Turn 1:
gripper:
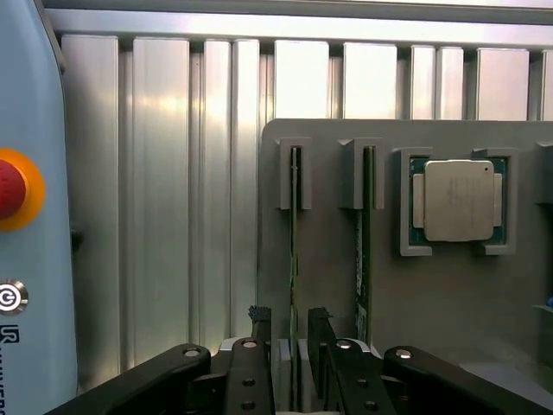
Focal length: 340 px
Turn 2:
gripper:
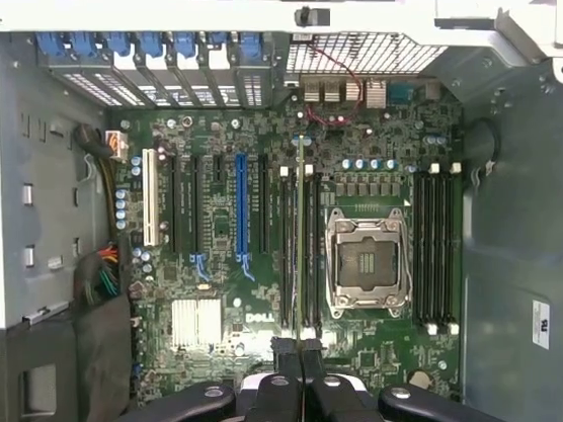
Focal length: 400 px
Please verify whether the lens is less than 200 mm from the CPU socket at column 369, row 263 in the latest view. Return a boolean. False
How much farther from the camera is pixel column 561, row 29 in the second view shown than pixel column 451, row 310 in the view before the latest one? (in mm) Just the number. 31
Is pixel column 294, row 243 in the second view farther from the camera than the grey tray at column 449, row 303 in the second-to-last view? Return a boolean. True
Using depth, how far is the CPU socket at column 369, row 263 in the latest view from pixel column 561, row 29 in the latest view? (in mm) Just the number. 223
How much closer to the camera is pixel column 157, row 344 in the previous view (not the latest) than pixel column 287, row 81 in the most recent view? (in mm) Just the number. 145
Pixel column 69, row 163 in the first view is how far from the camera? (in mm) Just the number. 191
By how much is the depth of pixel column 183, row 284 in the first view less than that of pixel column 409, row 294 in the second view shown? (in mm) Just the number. 171
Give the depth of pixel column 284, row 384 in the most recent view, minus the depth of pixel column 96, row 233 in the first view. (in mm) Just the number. -86
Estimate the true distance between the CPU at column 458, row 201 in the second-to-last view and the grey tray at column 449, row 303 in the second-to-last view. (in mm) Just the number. 60
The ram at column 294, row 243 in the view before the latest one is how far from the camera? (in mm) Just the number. 170
